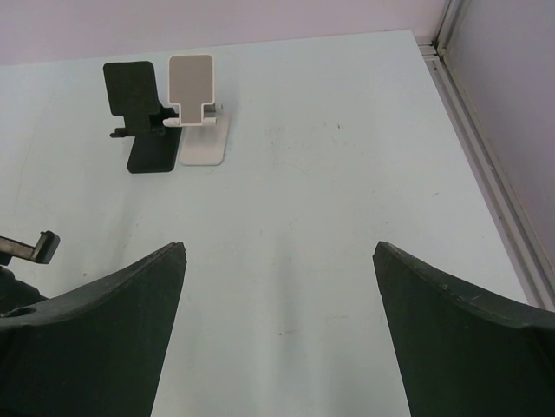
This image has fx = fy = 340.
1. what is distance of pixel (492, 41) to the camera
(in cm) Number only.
52.5
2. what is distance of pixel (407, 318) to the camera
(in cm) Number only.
11.1
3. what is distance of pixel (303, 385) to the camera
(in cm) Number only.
34.8
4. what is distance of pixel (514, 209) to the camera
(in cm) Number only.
47.7
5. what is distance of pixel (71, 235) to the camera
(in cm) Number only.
45.4
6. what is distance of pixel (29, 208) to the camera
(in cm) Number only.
48.1
